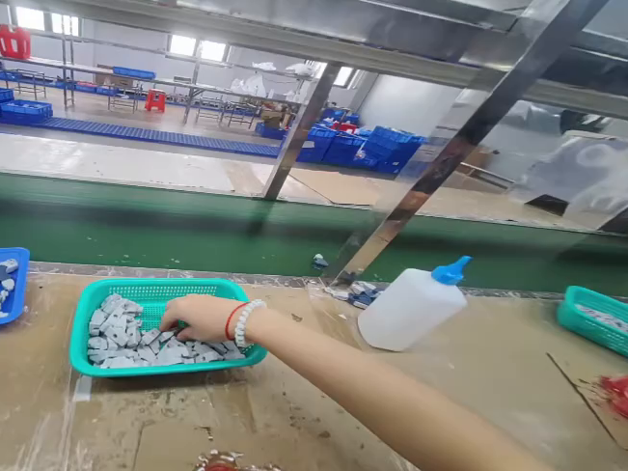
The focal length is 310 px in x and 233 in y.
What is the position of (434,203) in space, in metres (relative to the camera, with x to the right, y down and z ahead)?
(0.401, -0.158, 1.356)

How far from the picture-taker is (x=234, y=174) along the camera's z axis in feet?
3.424

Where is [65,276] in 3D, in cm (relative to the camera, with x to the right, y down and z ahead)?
(-35.9, 8.7, 37.2)

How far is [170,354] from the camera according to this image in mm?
319

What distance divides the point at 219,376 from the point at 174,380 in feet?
0.181

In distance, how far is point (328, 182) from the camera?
1.115m

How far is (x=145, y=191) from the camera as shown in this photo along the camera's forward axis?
0.640 metres

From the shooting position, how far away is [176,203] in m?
0.675

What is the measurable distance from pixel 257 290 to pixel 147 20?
24.44 inches

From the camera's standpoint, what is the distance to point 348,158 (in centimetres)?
444.2

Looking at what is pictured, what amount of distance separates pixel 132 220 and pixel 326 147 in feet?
12.694

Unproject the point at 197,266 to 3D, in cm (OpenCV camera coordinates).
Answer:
(-20.3, 7.5, 52.5)

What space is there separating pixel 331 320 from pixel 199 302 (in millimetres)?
248

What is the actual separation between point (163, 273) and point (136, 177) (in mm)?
489

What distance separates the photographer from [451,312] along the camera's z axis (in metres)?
0.466

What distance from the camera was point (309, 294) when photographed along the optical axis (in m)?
0.568

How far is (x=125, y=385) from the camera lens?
295mm
